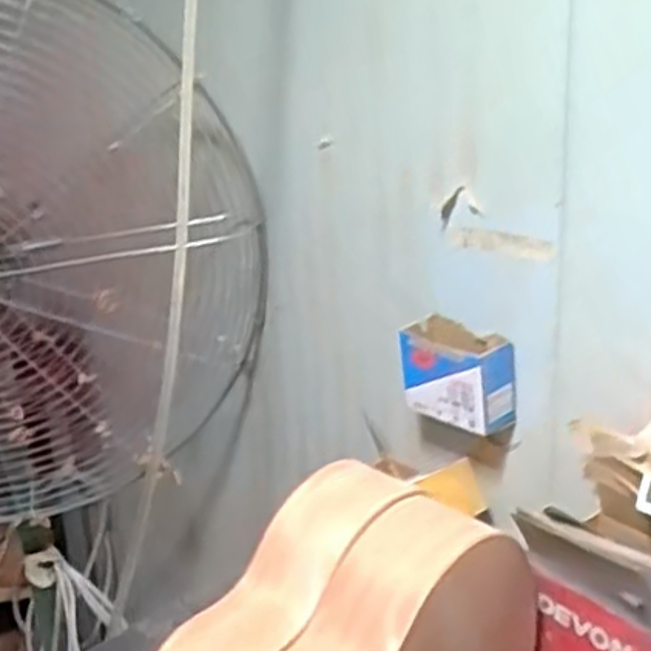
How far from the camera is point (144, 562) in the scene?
4.645 feet

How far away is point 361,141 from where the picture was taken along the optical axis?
980mm

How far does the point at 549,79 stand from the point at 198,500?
2.786 ft

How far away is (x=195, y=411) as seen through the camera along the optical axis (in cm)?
125.8

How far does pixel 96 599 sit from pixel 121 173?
0.705 meters

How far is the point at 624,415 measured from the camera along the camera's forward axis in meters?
0.800

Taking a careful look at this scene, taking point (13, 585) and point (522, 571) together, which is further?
point (13, 585)

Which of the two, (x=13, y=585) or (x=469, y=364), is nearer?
(x=469, y=364)

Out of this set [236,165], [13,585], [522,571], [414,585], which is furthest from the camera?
[13,585]

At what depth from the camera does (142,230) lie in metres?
1.123

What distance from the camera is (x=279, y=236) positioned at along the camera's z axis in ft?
3.661

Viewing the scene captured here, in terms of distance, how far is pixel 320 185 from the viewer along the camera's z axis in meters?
1.045

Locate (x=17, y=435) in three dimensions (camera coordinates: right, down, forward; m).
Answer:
(-0.408, 0.146, 1.206)

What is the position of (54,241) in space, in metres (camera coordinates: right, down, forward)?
(-0.323, -0.100, 1.079)

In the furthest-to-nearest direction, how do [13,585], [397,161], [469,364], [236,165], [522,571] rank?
1. [13,585]
2. [236,165]
3. [397,161]
4. [469,364]
5. [522,571]

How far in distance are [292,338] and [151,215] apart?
0.240 meters

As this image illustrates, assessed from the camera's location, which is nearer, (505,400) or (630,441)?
(630,441)

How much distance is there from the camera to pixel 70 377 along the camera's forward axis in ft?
3.938

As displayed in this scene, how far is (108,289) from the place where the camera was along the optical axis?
1.127m

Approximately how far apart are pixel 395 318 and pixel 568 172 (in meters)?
0.348

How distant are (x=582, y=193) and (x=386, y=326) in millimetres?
378

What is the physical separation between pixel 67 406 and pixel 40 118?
392 mm

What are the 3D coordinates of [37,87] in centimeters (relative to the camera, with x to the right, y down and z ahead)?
(-31.0, -25.7, 96.9)
